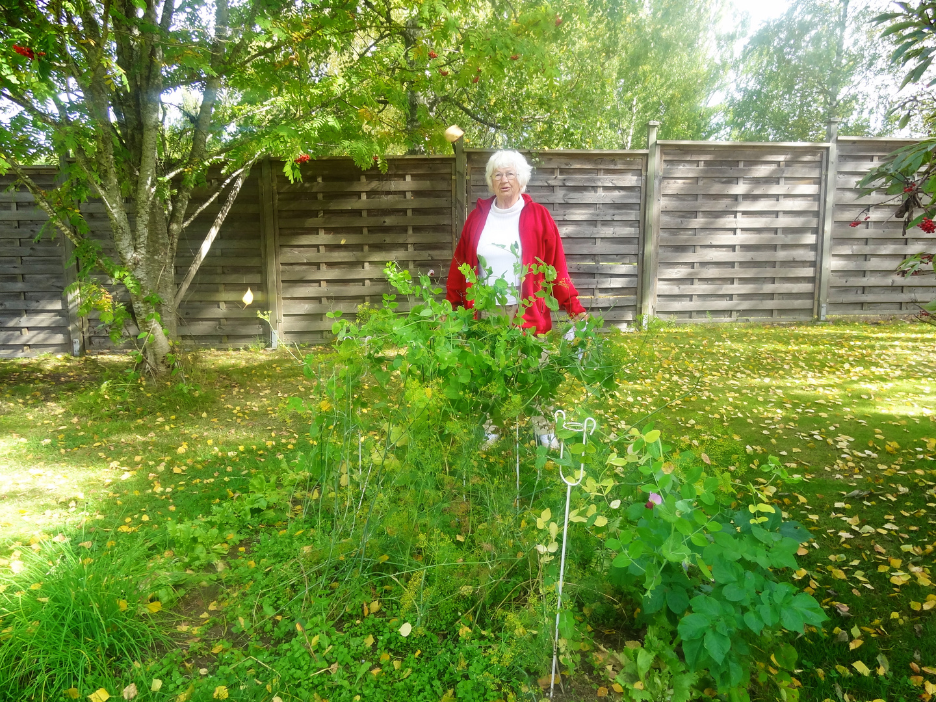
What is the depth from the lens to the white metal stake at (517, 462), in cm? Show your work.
Edge pixels: (517, 417), (517, 509)
Physical size across the view ≈ 35.2 cm
Size in pixels = 509 − 417 = 92 px
Focal length ≈ 580 px
Distance = focal length × physical size / size in pixels = 580 × 35.2 / 92 = 221.9 cm
